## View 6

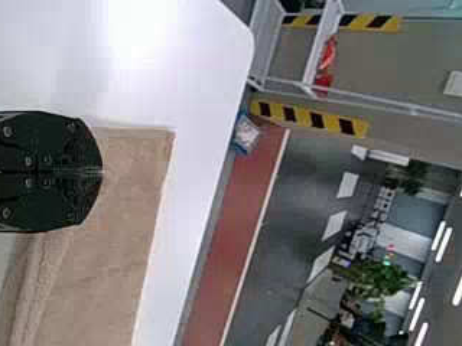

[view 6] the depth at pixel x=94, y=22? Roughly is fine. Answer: Depth: 0.30 m.
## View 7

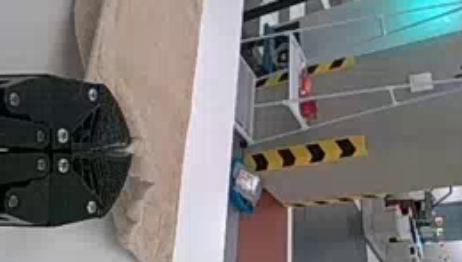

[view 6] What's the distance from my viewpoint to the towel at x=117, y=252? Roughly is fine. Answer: Somewhere near 0.41 m.
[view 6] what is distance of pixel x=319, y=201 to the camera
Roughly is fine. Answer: Estimated at 5.27 m.
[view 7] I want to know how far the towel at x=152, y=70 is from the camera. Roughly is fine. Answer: Around 0.48 m.
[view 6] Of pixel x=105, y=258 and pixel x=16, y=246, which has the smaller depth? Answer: Pixel x=16, y=246 is closer.
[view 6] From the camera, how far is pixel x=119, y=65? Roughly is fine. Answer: That's 0.34 m.
